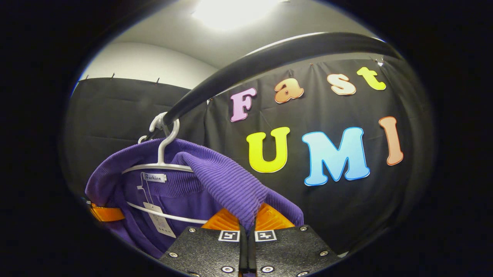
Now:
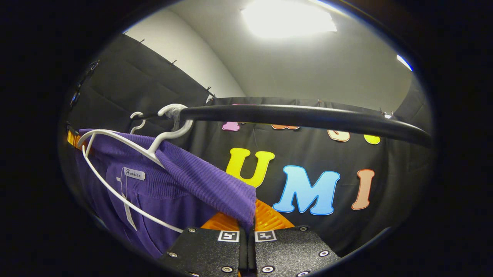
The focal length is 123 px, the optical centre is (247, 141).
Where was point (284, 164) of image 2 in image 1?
[301, 134]
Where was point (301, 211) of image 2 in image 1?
[335, 179]
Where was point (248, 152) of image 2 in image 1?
[263, 134]
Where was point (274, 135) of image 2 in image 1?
[281, 109]
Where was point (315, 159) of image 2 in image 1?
[331, 119]
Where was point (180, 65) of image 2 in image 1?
[165, 81]
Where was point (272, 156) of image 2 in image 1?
[287, 130]
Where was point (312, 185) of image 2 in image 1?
[337, 148]
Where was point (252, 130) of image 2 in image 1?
[259, 113]
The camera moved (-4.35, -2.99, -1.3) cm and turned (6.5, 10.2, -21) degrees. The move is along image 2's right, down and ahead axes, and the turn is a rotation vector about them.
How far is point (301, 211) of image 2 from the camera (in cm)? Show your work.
Match in image 1: (335, 179)
Lens distortion: too large to triangulate
Depth ~ 50.8 cm
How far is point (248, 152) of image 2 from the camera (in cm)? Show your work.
Match in image 1: (263, 134)
Lens distortion: small
Without the rotation = (263, 134) rotated by (-6.5, -10.2, 21) degrees = (240, 150)
Disparity in x = 240 - 248 = -8 px, too small to triangulate
Depth ~ 80.2 cm
